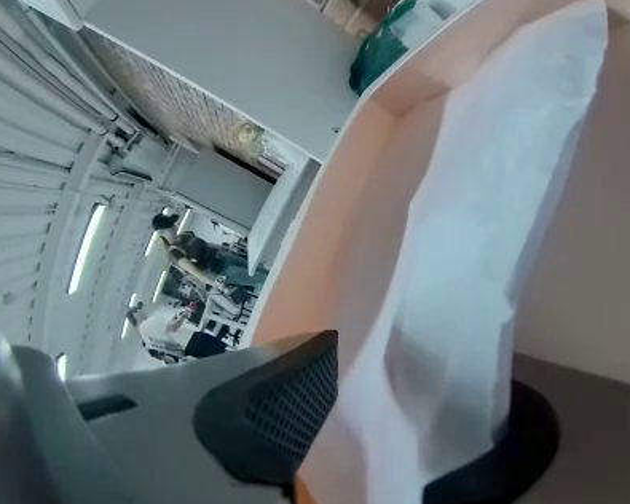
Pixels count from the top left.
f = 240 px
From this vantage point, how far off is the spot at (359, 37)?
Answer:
39.0 centimetres
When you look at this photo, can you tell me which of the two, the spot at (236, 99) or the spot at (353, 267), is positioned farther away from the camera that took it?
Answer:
the spot at (236, 99)
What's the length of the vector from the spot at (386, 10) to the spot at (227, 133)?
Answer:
157.6 centimetres
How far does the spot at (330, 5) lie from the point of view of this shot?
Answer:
34.5 centimetres
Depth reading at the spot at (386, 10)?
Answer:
29.7 centimetres
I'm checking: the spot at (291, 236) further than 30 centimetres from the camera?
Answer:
nope
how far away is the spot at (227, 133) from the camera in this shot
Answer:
162.4 centimetres
